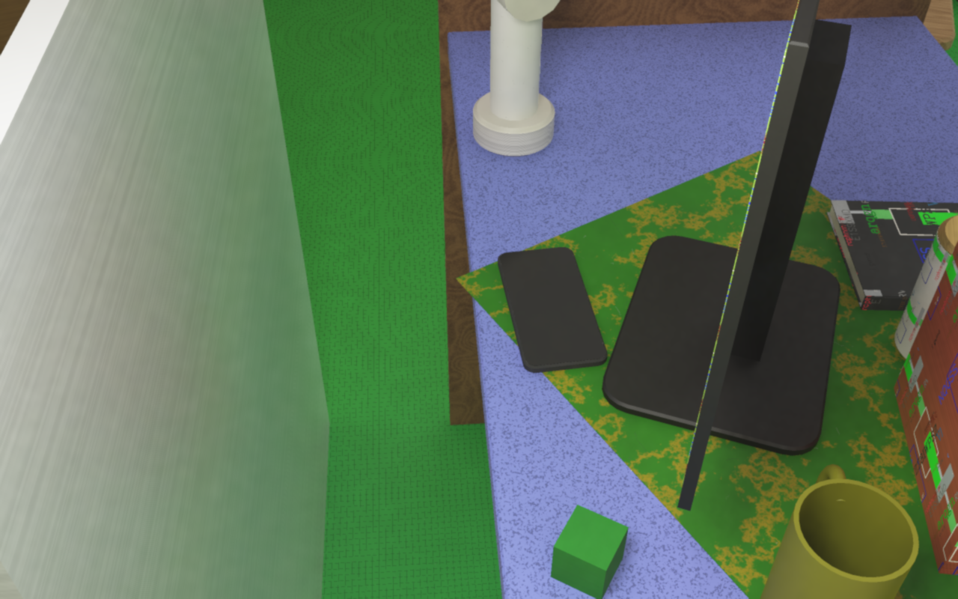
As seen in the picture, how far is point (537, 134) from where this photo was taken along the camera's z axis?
101.4 cm

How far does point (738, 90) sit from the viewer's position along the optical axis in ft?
3.68

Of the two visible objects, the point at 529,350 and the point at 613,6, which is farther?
the point at 613,6

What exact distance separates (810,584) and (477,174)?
554mm

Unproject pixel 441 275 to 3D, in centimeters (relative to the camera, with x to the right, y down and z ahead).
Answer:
(-7.7, -4.9, 201.8)

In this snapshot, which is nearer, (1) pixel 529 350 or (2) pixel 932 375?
(2) pixel 932 375

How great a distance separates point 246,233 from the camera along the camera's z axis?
1.00m

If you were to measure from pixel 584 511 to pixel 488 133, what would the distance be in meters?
0.47

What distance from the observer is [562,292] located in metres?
0.87

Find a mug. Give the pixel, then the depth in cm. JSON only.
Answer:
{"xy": [844, 541], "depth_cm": 63.7}

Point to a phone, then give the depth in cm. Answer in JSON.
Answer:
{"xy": [551, 310], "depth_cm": 85.1}

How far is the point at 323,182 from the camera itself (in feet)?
7.36

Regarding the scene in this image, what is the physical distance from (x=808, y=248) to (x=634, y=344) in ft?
0.73

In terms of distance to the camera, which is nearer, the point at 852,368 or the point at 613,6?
the point at 852,368

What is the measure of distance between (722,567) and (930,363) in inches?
8.50

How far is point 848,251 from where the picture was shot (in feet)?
2.97

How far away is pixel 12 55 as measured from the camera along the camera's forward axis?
0.47 m

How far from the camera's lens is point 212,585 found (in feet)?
2.55

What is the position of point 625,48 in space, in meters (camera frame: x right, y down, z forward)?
(0.175, -0.301, 1.191)
